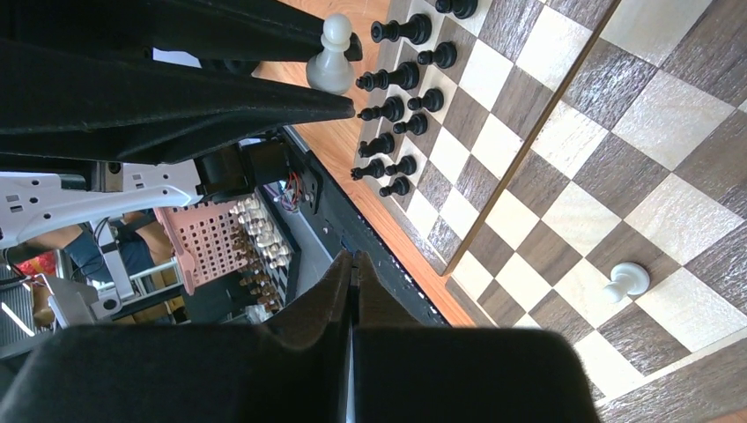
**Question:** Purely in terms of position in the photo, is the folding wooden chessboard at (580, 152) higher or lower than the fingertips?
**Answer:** Higher.

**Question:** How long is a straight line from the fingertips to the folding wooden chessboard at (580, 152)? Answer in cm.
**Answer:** 12.5 cm.

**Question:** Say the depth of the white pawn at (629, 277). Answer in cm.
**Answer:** 17.7 cm.

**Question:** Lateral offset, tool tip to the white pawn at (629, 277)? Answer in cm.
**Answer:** Right by 12.8 cm.

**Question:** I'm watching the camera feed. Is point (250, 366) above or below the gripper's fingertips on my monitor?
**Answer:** Below.

